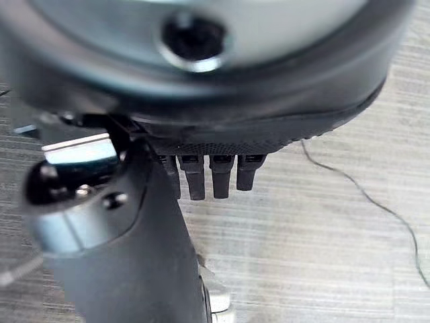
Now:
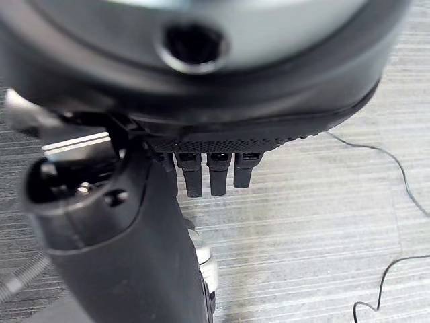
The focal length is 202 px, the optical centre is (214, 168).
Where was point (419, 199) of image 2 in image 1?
[421, 266]
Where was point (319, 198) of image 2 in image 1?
[317, 246]
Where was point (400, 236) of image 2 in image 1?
[394, 301]
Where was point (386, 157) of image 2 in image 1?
[392, 216]
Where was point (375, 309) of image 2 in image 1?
out of view
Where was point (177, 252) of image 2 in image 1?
on the gripper
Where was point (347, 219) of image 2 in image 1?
[343, 273]
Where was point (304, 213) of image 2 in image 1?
[299, 259]
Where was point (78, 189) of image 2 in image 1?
on the gripper
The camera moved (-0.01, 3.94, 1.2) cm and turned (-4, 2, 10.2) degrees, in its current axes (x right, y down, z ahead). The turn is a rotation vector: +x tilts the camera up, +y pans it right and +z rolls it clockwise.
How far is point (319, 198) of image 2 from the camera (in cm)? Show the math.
Match in image 1: (317, 246)
Lens distortion: small
Without the rotation = (317, 246) rotated by (4, -2, -10.2) degrees = (317, 211)
Shift in y = 211 - 198 = 13 px
Pixels from centre = 211 - 168 = 43 px
Depth = (focal length × move down - pixels from centre × move ahead) / shift = (202 × 3.94 - 43 × 1.2) / 13 = (795.88 - 51.6) / 13 = 744.28 / 13 = 57.3 cm
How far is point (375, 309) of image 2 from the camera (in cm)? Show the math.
Match in image 1: out of view, so can't triangulate
Estimated depth ≈ 55.9 cm
